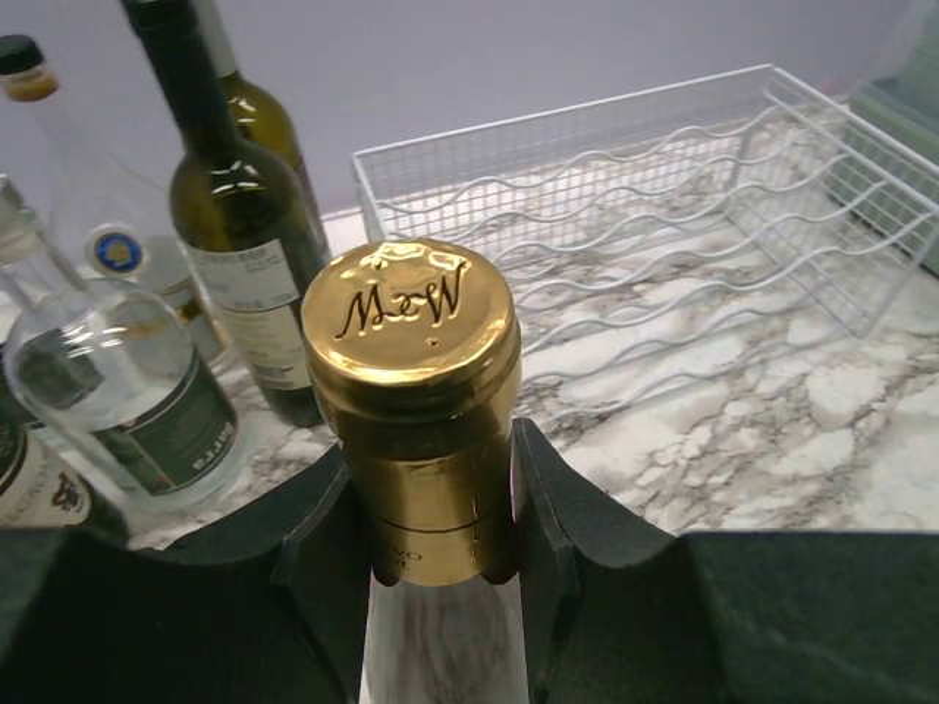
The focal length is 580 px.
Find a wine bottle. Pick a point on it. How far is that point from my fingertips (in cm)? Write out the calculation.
Where the fingertips would meet: at (448, 432), depth ≈ 14.9 cm
Wine bottle: at (103, 360), depth ≈ 31.1 cm
Ahead = object depth - fingertip depth = 31.1 - 14.9 = 16.2 cm
Right of the fingertips ≈ -19.6 cm
Down from the fingertips ≈ -1.8 cm
Straight-line distance = √(ahead² + right² + down²) = √(16.2² + (-19.6)² + (-1.8)²) = 25.5 cm
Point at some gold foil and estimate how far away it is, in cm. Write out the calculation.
Position in the image: (413, 336)
Edges: (336, 432), (517, 387)
Apparent size = √((517 - 336)² + (432 - 387)²) = 187 px
Actual size ≈ 3.0 cm
Distance from the camera = focal length · actual size / apparent size = 580 · 3.0 / 187 = 9.3 cm
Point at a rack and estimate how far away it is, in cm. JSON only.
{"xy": [693, 231], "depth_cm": 58.5}
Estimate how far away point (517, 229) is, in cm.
59.8
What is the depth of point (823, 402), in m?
0.445
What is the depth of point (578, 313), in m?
0.516
